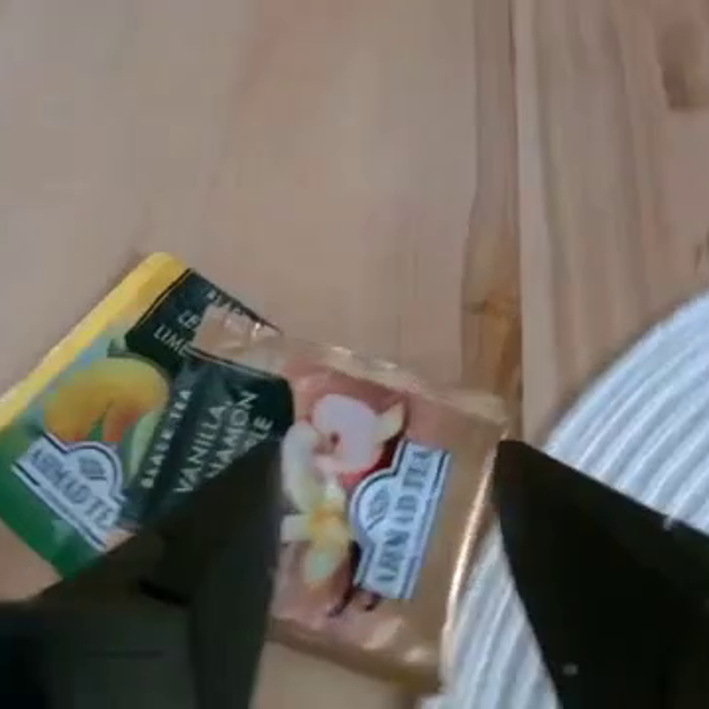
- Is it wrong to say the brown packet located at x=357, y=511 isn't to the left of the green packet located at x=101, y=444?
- no
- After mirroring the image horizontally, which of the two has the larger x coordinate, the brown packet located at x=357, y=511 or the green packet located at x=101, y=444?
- the green packet
